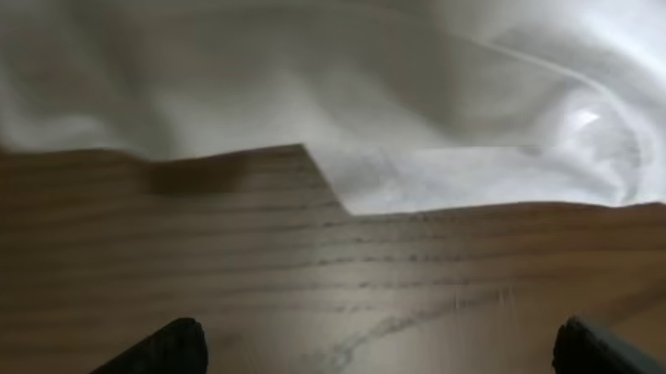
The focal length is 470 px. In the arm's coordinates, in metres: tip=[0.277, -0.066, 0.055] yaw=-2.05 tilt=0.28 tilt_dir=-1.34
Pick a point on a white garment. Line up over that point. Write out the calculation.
White garment: at (496, 59)
Going straight down, the gripper lands at: (339, 225)
Gap right in the image ≈ 0.052 m
Gap up in the image ≈ 0.054 m
Image right, in the arm's axes = (cos(yaw), sin(yaw)) = (cos(-2.05), sin(-2.05)) = (-0.461, -0.887)
Image up, in the arm's axes = (-sin(yaw), cos(yaw)) = (0.887, -0.461)
Move = gap right × image right + gap up × image up = 0.052 × (-0.461, -0.887) + 0.054 × (0.887, -0.461) = (0.024, -0.071) m
Goal = tip + move = (0.277, -0.066) + (0.024, -0.071) = (0.301, -0.137) m
Length of the move = √(0.024² + (-0.071)²) = 0.075 m
Lined up before the move (within 0.02 m)? 0.075 ≥ 0.02, so no
